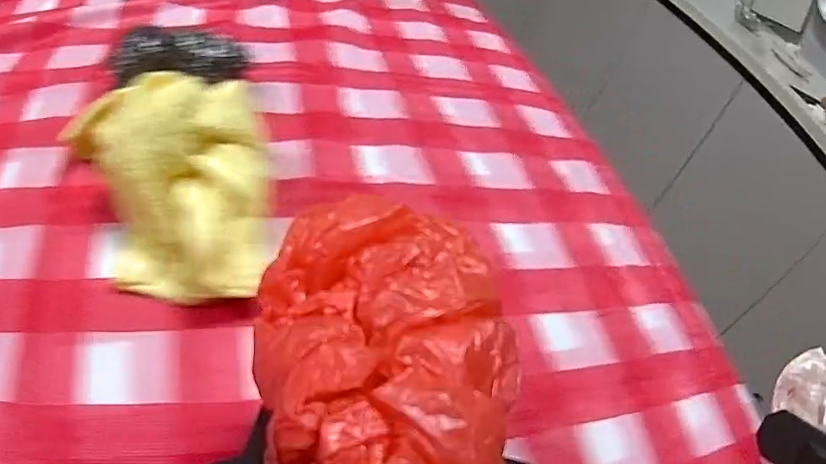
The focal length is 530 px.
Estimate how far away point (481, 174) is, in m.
0.290
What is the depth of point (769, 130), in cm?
98.4
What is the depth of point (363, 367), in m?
0.090
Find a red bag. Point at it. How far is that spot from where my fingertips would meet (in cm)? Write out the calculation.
Where the fingertips would meet: at (364, 422), depth ~ 13.1 cm
Red bag: at (385, 352), depth ~ 9.2 cm
Ahead = object depth - fingertip depth = 9.2 - 13.1 = -3.9 cm
Right of the fingertips ~ 0.4 cm
Down from the fingertips ~ -2.3 cm
Total distance = sqrt(ahead**2 + right**2 + down**2) = sqrt((-3.9)**2 + 0.4**2 + (-2.3)**2) = 4.5 cm
